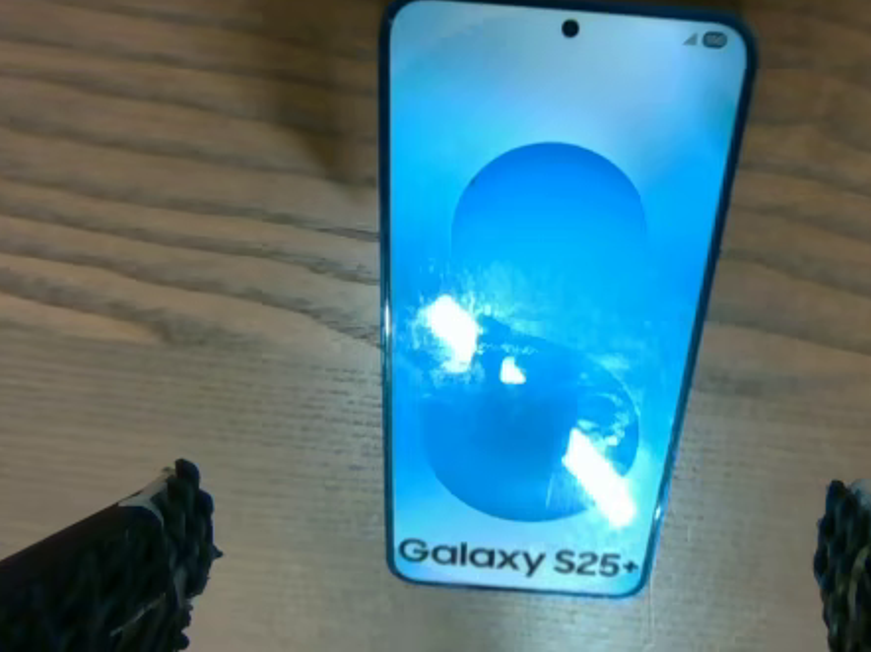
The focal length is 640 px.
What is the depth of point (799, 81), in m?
0.137
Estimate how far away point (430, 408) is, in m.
0.161
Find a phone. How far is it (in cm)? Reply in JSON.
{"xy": [564, 103], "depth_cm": 13.0}
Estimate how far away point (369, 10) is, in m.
0.132
